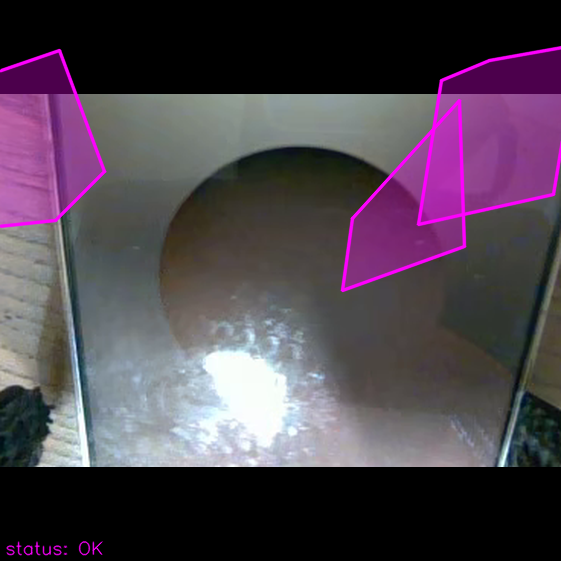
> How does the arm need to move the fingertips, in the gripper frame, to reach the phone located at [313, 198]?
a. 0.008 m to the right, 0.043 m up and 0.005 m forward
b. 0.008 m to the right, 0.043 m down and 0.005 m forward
a. 0.008 m to the right, 0.043 m up and 0.005 m forward
